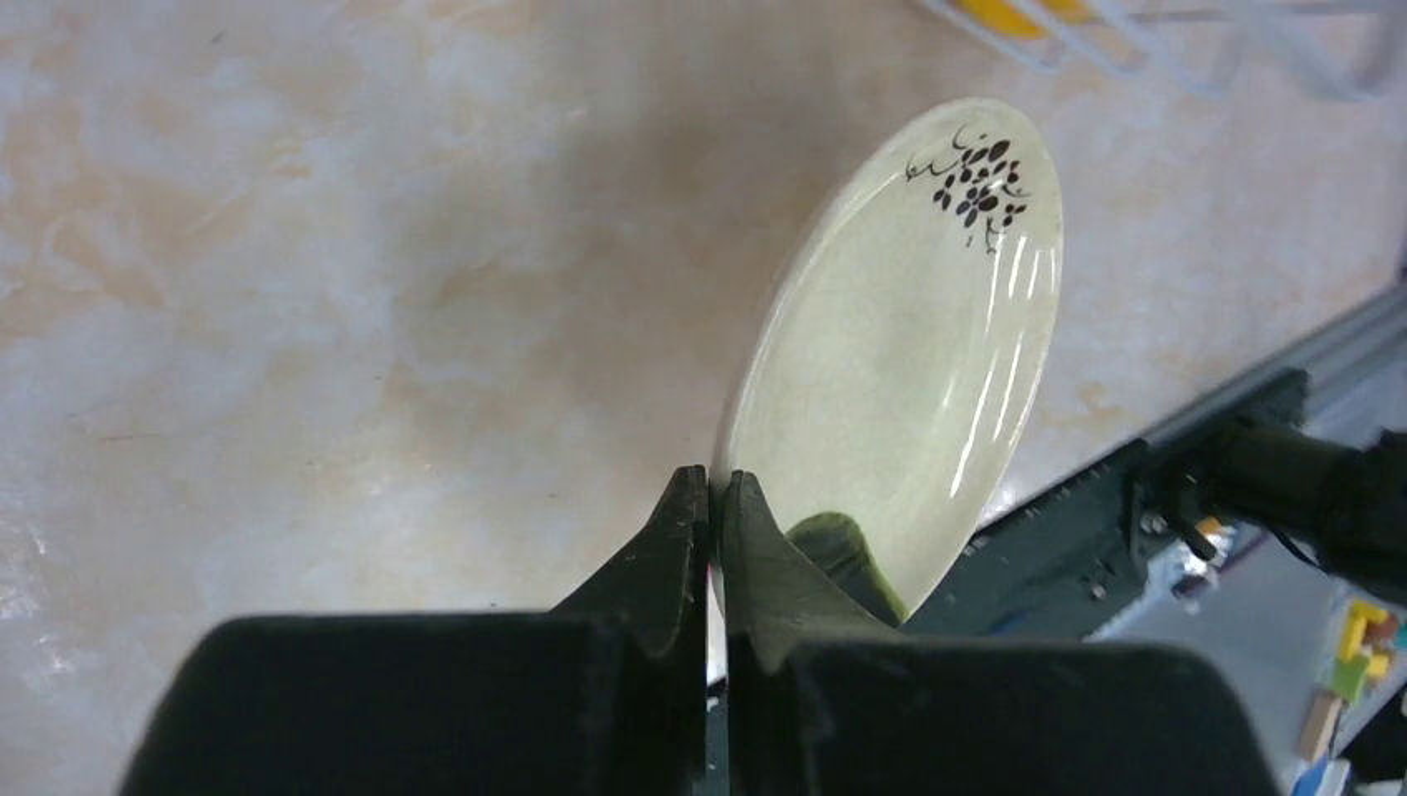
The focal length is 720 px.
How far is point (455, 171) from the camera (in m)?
0.188
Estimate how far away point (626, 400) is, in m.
0.231
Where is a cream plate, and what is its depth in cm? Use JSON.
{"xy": [886, 390], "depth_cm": 19.7}
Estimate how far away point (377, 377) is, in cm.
19.2
